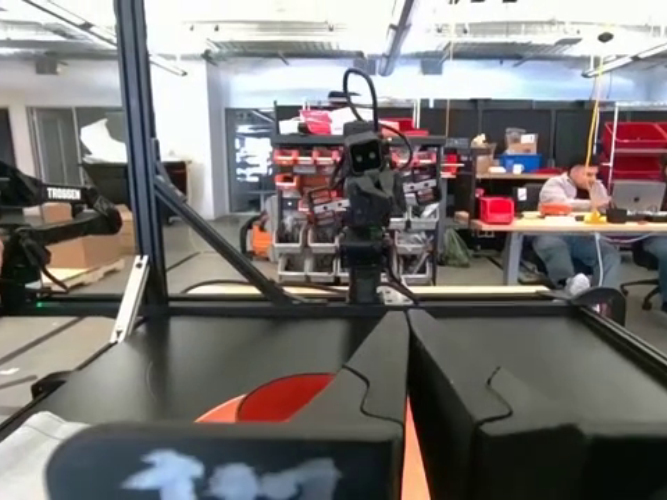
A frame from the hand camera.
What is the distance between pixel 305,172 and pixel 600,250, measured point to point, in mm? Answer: 1891
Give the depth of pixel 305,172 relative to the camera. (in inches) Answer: 95.4
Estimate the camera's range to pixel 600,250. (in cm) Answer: 268.6
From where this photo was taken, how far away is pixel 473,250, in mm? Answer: 4340
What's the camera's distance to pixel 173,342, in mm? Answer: 672
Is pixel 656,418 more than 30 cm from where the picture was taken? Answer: yes
